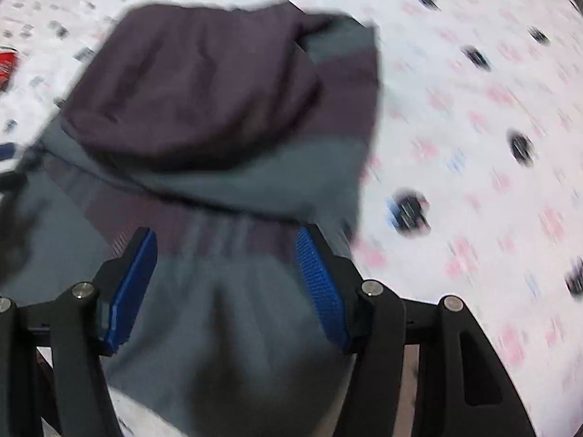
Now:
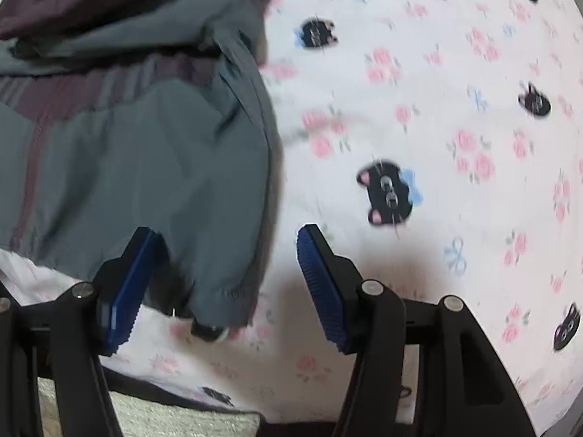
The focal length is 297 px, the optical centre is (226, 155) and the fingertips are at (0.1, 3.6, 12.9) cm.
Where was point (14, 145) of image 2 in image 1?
[82, 255]
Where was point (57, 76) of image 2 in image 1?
[134, 194]
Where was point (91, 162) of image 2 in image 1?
[172, 312]
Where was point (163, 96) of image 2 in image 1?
[257, 273]
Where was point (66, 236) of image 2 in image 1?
[137, 369]
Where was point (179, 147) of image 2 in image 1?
[266, 328]
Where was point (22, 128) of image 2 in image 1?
[92, 241]
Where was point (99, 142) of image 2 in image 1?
[182, 294]
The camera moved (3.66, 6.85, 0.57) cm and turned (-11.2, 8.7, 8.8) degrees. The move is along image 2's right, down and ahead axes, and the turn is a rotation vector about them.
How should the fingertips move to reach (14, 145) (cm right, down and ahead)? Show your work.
Same point in image 1: (82, 255)
Lens distortion: too large to triangulate
Estimated depth ≈ 19.4 cm
Right of the camera ≈ -17.1 cm
Down from the camera ≈ -0.8 cm
Offset = (right, down, depth) - fingertips = (-17.1, -0.8, 19.4) - (0.1, 3.6, 12.9) = (-17.2, -4.4, 6.5) cm
Would the fingertips close on that exact spot? no
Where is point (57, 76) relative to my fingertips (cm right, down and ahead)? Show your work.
Same point in image 1: (134, 194)
Lens distortion: too large to triangulate
Estimated depth ≈ 20.9 cm
Right of the camera ≈ -13.9 cm
Down from the camera ≈ -6.5 cm
Offset = (right, down, depth) - fingertips = (-13.9, -6.5, 20.9) - (0.1, 3.6, 12.9) = (-14.0, -10.1, 8.0) cm
Would the fingertips close on that exact spot? no
